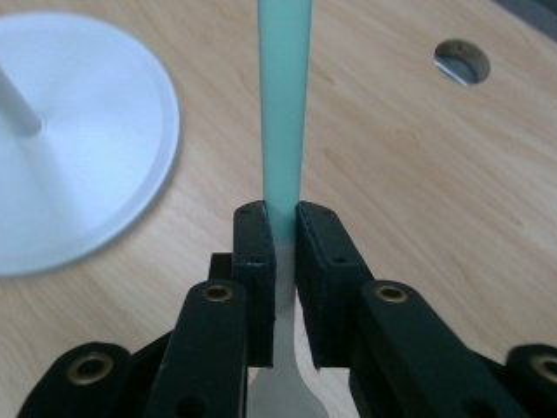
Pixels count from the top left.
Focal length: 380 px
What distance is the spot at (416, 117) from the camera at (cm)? Around 31.0 cm.
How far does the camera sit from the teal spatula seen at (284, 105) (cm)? Depth: 8.4 cm.
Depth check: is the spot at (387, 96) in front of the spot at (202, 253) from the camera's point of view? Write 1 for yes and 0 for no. 0
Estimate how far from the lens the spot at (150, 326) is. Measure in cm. I'd estimate 22.5 cm.
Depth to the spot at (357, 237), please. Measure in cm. I'd say 26.5 cm.
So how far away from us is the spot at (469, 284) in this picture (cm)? It's about 26.5 cm away.
